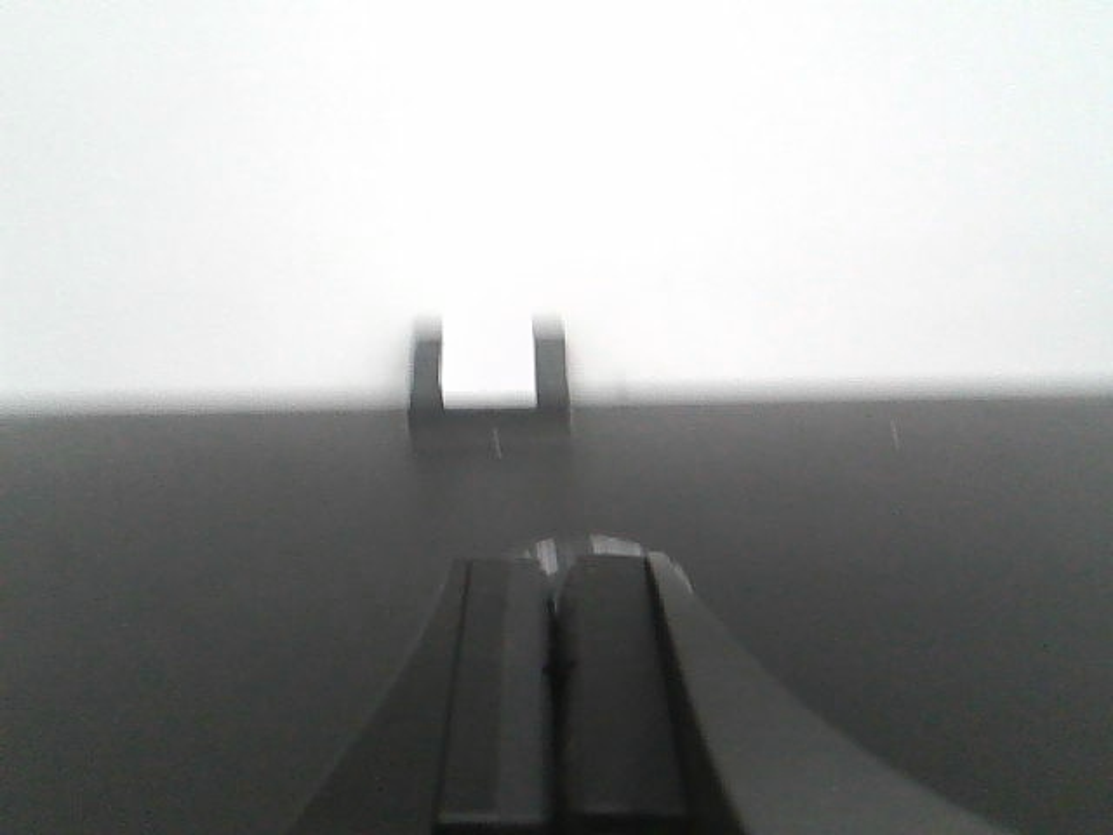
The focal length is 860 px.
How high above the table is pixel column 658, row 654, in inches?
roughly 8 inches
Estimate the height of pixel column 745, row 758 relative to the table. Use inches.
roughly 8 inches
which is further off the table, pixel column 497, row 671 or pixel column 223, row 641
pixel column 497, row 671
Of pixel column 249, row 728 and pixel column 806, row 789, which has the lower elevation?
pixel column 249, row 728
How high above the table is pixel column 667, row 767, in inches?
roughly 8 inches
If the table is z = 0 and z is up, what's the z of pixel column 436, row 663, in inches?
roughly 8 inches
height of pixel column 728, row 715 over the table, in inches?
roughly 8 inches
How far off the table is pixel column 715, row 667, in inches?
roughly 8 inches
